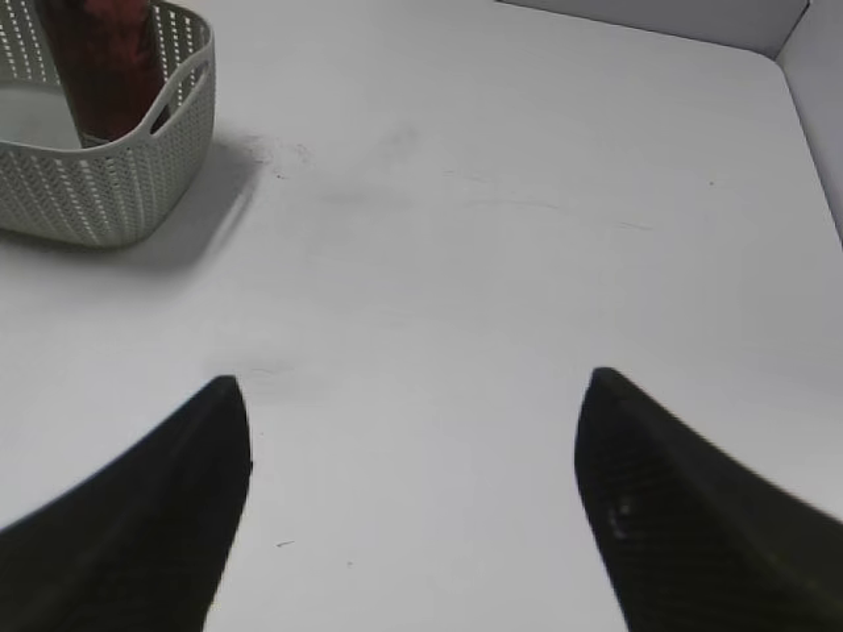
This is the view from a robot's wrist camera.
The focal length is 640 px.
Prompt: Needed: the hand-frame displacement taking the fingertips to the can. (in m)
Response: 0.166 metres left, 0.042 metres up and 0.275 metres forward

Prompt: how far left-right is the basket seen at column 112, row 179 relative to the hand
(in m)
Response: 0.153 metres left

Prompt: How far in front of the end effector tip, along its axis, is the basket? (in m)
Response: Approx. 0.234 metres

